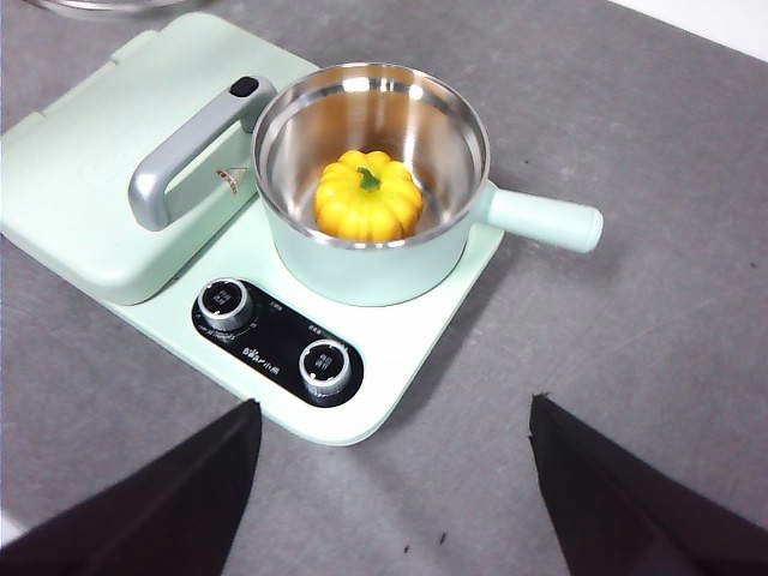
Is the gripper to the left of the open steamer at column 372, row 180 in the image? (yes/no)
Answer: no
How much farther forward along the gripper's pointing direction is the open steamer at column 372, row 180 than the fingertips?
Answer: 27.4 cm
